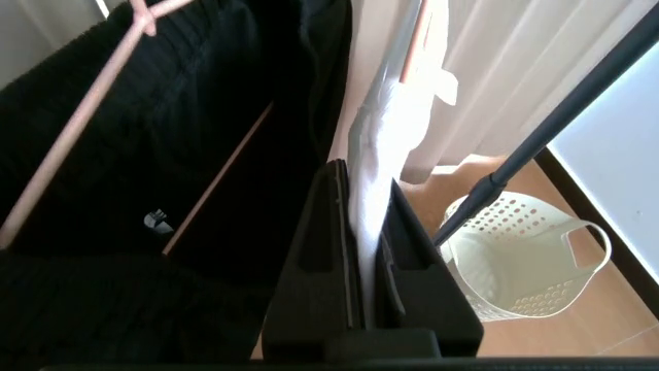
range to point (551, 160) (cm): 133
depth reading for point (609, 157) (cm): 114
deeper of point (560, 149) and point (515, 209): point (560, 149)
